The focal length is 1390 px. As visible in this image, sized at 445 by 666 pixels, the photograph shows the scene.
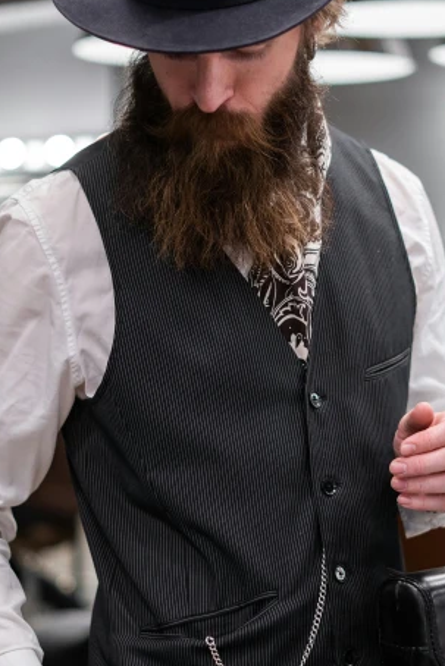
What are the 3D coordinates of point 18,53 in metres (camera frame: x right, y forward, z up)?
(-1.06, 7.30, 1.45)

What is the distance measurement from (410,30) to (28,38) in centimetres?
395

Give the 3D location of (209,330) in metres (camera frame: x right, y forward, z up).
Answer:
(-0.01, 1.47, 0.00)

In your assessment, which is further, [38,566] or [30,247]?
[38,566]

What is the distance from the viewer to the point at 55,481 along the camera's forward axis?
530 cm

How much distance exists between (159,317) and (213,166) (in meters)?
0.17

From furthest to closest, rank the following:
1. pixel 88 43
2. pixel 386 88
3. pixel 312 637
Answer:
pixel 386 88 → pixel 88 43 → pixel 312 637

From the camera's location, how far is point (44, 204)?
149 centimetres

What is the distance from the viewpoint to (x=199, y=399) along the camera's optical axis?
1.46 m

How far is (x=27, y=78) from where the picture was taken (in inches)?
286

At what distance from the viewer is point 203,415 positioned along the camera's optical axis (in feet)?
4.78

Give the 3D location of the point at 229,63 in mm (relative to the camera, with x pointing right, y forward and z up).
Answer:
(8, 1427, 274)

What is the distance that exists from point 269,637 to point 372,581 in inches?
5.8

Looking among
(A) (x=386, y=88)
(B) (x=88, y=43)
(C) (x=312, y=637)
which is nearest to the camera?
(C) (x=312, y=637)

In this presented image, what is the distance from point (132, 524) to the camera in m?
1.47

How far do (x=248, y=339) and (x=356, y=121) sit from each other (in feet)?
14.1

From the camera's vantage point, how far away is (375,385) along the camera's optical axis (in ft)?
5.04

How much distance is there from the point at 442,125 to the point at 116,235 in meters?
4.23

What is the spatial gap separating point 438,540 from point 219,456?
0.81 metres

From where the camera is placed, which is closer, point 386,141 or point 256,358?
point 256,358

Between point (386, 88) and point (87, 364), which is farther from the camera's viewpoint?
point (386, 88)

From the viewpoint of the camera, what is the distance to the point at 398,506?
62.3 inches

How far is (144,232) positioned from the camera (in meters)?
1.50
